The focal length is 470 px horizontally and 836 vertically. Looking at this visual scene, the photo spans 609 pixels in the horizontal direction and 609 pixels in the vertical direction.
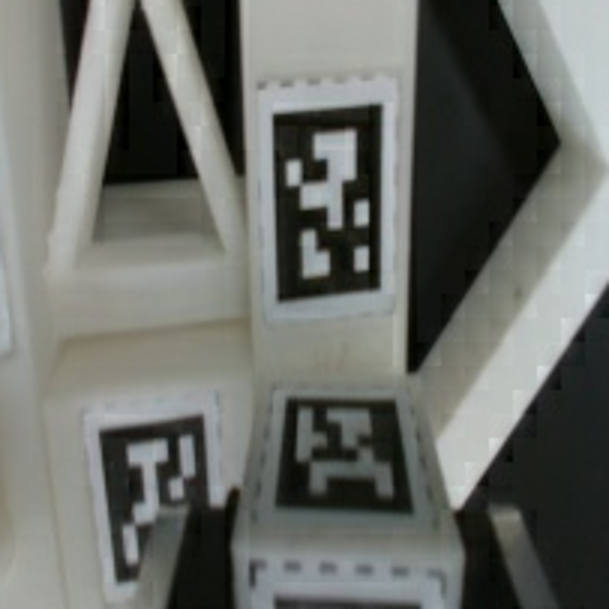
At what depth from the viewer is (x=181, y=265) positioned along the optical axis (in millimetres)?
110

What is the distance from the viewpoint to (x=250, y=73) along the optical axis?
0.319 ft

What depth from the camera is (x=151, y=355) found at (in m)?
0.107

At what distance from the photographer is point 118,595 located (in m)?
0.109

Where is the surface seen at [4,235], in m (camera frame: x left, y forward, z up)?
(0.061, 0.096, 0.008)

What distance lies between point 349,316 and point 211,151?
3.8 centimetres

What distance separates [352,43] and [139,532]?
0.076 m

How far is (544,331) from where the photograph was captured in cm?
17.6

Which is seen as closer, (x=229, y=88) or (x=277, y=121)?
(x=277, y=121)

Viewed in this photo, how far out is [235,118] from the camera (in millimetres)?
177

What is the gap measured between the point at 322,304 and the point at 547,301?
0.108m

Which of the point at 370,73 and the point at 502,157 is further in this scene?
the point at 502,157

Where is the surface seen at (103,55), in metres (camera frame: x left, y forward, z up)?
(0.045, 0.106, 0.032)

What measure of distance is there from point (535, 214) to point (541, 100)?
0.026 m

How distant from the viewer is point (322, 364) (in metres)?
0.107

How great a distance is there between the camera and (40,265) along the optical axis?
104 millimetres

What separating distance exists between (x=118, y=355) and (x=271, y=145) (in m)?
0.044

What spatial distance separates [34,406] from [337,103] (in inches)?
2.92

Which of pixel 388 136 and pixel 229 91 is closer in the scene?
pixel 388 136

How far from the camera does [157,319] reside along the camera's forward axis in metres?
0.111

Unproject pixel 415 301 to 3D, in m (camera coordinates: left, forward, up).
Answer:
(-0.047, 0.201, 0.001)
